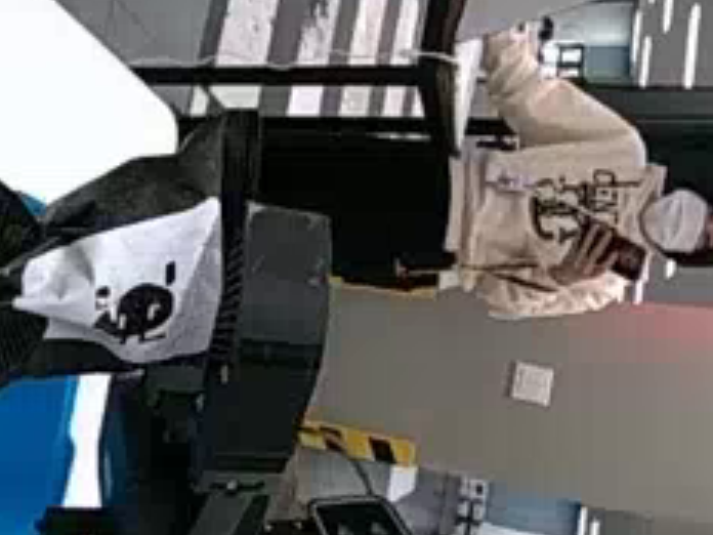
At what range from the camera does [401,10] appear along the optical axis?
498.5cm

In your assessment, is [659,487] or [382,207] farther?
[659,487]

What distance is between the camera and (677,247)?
5.145 ft

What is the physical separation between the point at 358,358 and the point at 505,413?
0.54 metres

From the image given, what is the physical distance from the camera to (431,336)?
2.43 meters

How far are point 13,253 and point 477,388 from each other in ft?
7.49

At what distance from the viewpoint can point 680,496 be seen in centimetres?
208.5

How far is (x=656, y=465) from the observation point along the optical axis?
2.12m

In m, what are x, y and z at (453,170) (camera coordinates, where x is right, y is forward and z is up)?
(0.213, 1.581, 0.221)

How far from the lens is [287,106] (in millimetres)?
3108

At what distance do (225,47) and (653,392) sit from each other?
1837mm

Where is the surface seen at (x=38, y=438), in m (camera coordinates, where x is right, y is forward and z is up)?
(-0.241, 0.471, -0.130)

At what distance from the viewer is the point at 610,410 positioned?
221.0 centimetres

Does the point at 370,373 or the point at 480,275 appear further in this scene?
the point at 370,373

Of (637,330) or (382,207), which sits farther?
(637,330)

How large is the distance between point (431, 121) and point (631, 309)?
1229mm

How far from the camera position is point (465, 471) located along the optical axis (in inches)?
89.80
